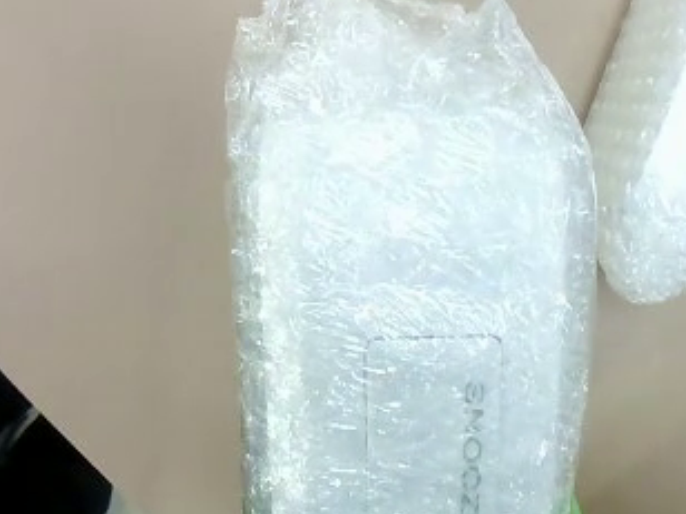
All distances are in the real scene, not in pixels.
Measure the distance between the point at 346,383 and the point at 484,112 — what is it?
1.68 inches

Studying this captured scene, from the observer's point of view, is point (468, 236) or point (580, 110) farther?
point (580, 110)

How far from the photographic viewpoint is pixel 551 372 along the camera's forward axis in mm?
112

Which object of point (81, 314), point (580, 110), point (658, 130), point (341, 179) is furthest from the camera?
point (81, 314)

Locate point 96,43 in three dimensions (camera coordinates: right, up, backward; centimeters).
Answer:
(-10.0, 8.8, -31.1)

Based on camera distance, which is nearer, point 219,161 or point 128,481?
point 219,161

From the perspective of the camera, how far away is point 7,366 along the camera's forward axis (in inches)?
13.35

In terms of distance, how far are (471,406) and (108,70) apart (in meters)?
0.25

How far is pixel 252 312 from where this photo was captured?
0.11 metres

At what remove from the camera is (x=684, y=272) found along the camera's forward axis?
0.831 feet

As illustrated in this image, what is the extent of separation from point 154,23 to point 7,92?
0.07 metres

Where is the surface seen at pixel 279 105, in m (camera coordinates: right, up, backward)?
(-0.009, 0.021, -0.110)

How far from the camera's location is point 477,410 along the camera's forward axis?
0.370 ft

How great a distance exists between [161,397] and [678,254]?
220mm

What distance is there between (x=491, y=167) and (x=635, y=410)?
0.885ft

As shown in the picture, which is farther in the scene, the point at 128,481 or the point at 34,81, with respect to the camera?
the point at 128,481

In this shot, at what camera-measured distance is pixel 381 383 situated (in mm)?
112

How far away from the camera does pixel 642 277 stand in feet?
0.84

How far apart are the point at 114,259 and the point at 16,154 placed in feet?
0.20

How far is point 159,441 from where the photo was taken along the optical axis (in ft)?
1.13

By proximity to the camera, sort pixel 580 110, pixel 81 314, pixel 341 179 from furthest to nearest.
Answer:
1. pixel 81 314
2. pixel 580 110
3. pixel 341 179

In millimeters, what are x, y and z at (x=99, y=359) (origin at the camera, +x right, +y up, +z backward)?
(-107, -43, -338)

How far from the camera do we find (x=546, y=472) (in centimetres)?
11.5
